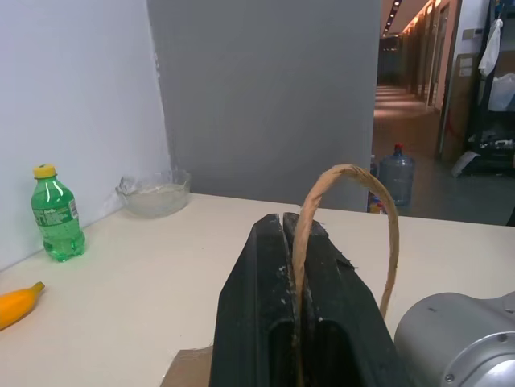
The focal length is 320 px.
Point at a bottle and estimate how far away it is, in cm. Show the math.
Position in the image: (52, 201)
Endpoints: (42, 164), (68, 259)
Size in the image = √((68 - 42)² + (259 - 164)²) = 98 px
Physical size ≈ 16.3 cm
Depth = focal length · physical size / size in the image = 320 · 16.3 / 98 = 53.2 cm
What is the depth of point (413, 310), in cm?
22.4
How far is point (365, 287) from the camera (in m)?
0.064
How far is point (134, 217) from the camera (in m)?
0.685
